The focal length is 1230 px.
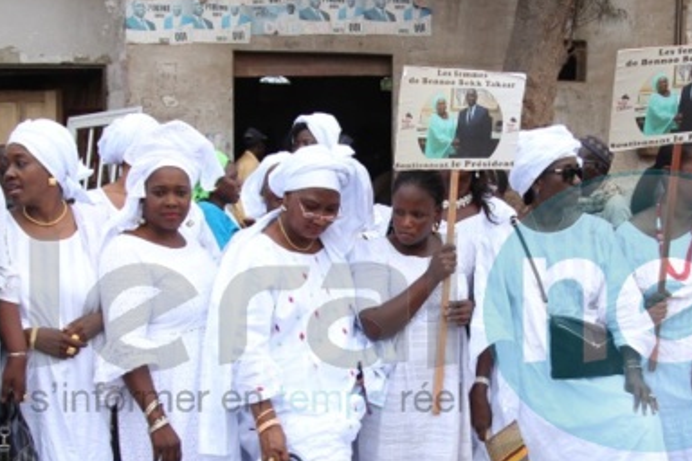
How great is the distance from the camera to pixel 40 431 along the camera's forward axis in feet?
15.0

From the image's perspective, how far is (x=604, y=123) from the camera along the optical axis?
48.6 ft

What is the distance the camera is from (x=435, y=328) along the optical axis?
16.0 ft

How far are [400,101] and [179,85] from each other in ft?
29.2

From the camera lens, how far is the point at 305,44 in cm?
1390

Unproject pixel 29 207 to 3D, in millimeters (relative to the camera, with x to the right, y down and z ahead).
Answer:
(-1200, -81, 4801)

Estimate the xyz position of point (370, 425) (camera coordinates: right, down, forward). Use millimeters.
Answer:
(99, 785, 4904)

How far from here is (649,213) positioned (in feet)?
16.4

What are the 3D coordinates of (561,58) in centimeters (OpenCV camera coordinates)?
(229, -182, 1305)

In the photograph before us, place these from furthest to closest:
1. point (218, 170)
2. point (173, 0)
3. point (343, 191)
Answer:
point (173, 0)
point (218, 170)
point (343, 191)

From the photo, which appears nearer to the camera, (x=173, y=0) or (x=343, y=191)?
(x=343, y=191)

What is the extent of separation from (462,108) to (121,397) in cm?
172

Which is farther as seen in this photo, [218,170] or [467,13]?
[467,13]

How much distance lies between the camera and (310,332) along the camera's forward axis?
14.8 ft

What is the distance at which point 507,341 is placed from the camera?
499cm

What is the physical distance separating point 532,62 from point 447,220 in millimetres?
8420

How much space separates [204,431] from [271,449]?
321 millimetres

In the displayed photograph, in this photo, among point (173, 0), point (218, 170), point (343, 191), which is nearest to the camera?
point (343, 191)

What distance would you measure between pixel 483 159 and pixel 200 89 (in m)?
8.98

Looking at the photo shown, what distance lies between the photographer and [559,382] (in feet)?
16.1

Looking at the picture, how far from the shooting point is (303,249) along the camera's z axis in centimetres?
456

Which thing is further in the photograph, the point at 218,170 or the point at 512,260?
the point at 218,170

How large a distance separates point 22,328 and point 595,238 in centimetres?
222
